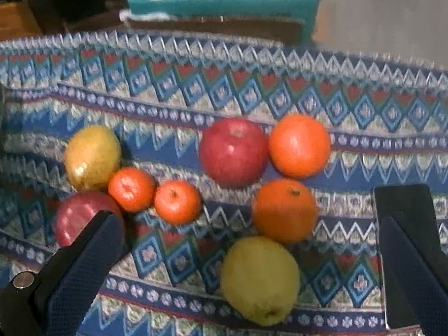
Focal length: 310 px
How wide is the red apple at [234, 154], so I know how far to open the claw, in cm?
~6.7cm
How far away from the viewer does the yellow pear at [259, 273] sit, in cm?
~22.6cm
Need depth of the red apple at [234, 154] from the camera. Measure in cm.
~28.9cm
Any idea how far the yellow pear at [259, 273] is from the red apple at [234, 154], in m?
~0.111m
